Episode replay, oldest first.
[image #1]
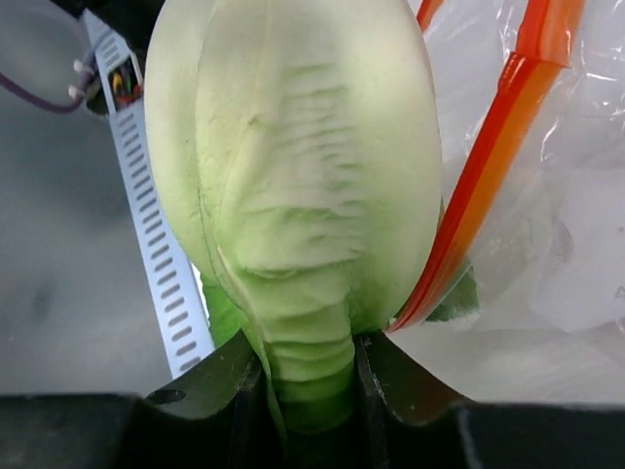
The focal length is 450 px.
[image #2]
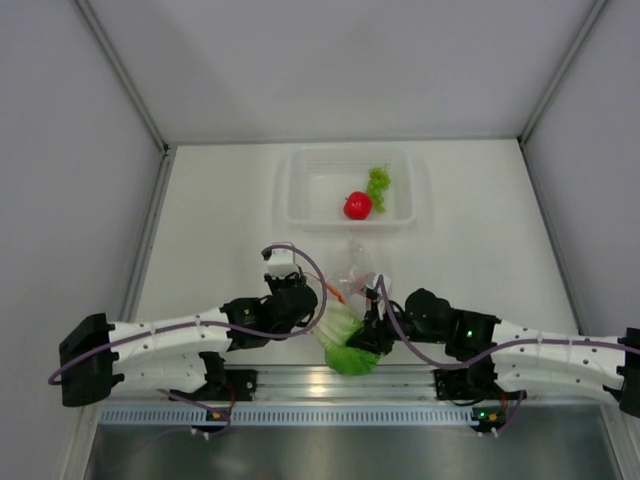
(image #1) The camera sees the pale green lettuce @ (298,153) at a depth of 3 inches.
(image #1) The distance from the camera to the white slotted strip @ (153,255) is 13 inches.
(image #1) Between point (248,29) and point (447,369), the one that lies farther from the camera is point (447,369).
